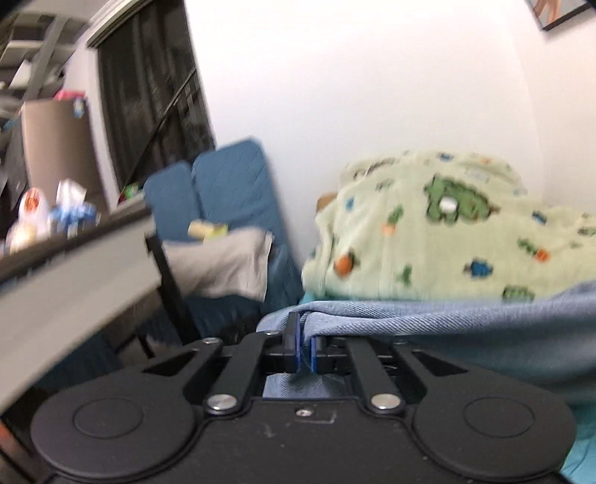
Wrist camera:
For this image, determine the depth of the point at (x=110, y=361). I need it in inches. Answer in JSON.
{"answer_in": 32.6}
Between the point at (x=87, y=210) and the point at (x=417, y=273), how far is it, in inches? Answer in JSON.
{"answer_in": 29.9}
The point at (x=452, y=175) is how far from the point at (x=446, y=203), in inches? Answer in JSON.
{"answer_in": 4.8}
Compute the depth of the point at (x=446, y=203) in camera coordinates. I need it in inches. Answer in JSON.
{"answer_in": 22.5}
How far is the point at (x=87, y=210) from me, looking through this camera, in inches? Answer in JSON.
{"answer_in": 20.0}
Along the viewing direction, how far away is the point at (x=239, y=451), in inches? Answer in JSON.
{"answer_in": 1.7}
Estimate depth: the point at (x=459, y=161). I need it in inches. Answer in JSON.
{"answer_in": 32.2}
